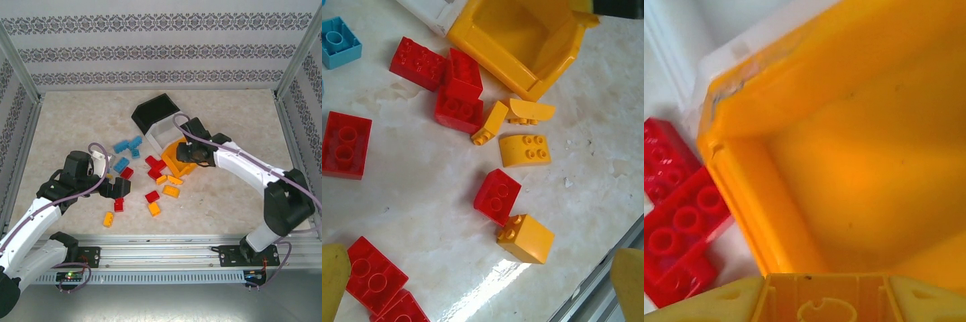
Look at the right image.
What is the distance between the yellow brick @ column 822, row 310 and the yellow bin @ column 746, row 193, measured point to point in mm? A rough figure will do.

94 millimeters

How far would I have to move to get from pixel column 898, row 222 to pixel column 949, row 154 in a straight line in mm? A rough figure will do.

46 millimeters

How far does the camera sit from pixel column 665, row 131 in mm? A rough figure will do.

215 millimeters

